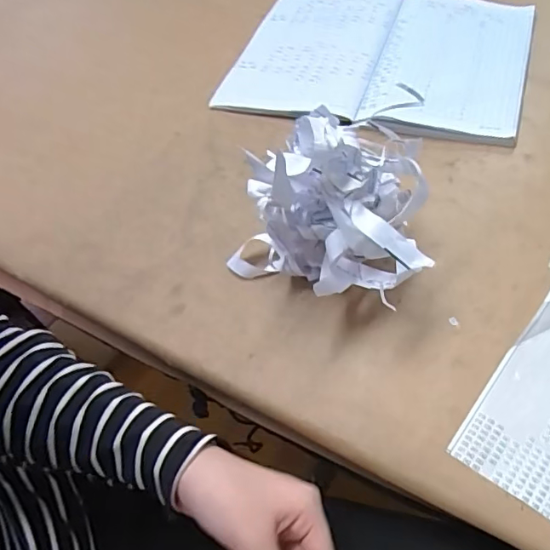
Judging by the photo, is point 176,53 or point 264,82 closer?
point 264,82

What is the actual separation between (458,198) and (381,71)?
0.615 feet

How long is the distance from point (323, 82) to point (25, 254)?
34.5 centimetres

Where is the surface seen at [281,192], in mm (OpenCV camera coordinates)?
(9, -56, 364)

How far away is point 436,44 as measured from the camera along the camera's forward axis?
1.891ft

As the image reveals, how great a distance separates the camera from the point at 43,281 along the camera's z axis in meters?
0.508

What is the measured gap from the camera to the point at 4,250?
1.777 ft

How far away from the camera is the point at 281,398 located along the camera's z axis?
0.397 meters

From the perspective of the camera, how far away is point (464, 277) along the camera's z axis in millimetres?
422

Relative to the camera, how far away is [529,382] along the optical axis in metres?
0.348

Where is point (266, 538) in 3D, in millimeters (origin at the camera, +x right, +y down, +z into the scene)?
(-2, 163, 320)

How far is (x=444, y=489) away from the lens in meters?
0.325

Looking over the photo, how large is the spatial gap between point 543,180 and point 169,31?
20.33 inches

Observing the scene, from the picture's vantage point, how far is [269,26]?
681mm

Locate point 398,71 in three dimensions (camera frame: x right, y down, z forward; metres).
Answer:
(0.141, -0.226, 0.569)

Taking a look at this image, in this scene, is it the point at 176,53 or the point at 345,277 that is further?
the point at 176,53

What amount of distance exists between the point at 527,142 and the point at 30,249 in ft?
1.588

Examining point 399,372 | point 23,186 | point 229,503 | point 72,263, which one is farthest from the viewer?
point 23,186

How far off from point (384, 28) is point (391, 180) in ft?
0.991

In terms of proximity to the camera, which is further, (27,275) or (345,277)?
(27,275)

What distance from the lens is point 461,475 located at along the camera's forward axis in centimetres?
32.6

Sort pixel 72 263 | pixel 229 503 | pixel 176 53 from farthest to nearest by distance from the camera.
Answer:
pixel 176 53 > pixel 72 263 > pixel 229 503

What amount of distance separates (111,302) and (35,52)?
17.48 inches
